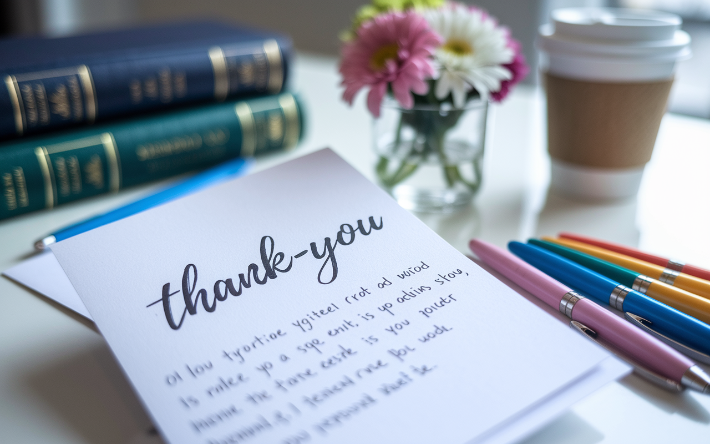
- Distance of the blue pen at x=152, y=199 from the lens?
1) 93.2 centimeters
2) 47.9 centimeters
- 2) 47.9 centimeters
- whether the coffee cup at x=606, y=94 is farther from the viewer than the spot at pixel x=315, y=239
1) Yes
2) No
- 1) Yes
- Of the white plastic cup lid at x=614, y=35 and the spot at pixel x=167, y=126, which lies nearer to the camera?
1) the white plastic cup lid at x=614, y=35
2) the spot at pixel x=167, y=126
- 1) the white plastic cup lid at x=614, y=35
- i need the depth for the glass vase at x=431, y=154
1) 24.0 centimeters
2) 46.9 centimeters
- 2) 46.9 centimeters
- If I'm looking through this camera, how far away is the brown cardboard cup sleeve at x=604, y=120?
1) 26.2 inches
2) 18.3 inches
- 2) 18.3 inches
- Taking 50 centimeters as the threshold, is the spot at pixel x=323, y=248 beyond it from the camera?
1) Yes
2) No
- 2) No
